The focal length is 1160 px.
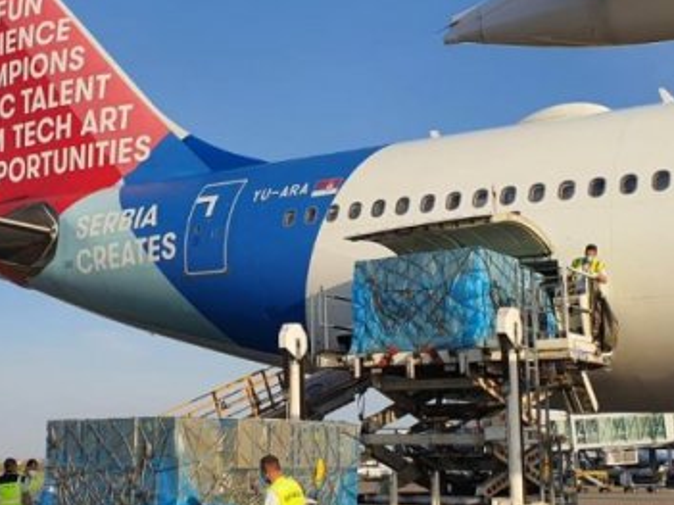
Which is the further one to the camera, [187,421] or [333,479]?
[333,479]

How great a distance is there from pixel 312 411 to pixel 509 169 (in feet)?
15.5

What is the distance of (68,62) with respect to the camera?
21166 mm

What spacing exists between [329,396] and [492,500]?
155 inches

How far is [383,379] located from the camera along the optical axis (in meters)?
16.0

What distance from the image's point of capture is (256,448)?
11.5m

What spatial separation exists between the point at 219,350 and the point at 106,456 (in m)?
8.28

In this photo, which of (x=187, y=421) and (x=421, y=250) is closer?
(x=187, y=421)

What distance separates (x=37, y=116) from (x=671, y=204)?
472 inches

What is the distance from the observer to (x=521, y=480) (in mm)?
14084

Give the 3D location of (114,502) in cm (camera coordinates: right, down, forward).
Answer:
(-207, 232, 1068)

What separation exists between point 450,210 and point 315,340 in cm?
270

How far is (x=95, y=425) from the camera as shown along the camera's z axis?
11.0 metres

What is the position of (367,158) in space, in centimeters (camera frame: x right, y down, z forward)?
(47, -146, 1813)

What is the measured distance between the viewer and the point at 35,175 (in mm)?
21187

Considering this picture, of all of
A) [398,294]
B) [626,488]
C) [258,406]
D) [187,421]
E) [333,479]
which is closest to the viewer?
[187,421]

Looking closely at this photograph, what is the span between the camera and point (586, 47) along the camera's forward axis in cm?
681

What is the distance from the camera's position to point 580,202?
15.3m

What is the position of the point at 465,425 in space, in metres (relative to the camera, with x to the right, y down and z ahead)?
(1.85, 2.50, 16.99)

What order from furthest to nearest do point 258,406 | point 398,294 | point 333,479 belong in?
1. point 258,406
2. point 398,294
3. point 333,479

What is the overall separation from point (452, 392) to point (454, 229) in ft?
8.02

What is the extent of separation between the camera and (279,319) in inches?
690

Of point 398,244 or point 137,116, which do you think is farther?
point 137,116
